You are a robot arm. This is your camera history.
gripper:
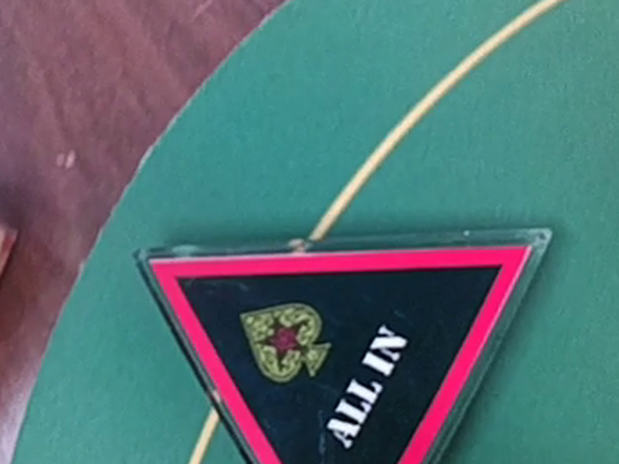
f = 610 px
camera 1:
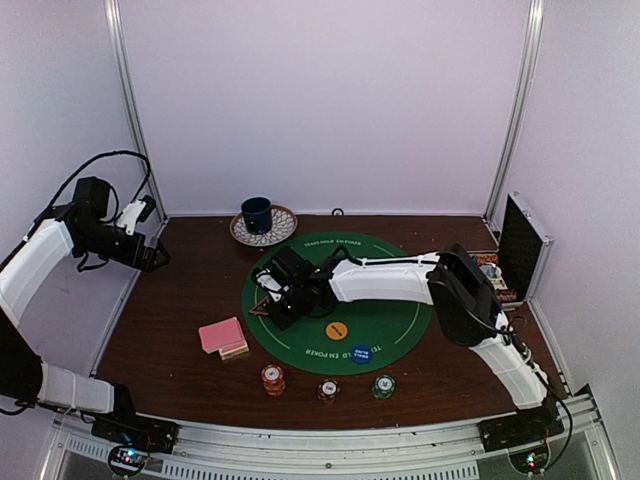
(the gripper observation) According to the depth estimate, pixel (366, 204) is 11 cm from the camera.
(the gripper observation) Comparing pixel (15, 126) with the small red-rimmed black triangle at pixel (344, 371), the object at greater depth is pixel (15, 126).
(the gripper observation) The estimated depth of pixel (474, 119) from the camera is 11 cm.
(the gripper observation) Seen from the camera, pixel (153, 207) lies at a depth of 11 cm.
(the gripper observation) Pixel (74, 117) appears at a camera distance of 12 cm.
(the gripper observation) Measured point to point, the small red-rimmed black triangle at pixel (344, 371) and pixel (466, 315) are 2 cm apart.
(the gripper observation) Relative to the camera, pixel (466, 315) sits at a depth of 9 cm.
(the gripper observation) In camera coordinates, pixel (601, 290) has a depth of 10 cm.
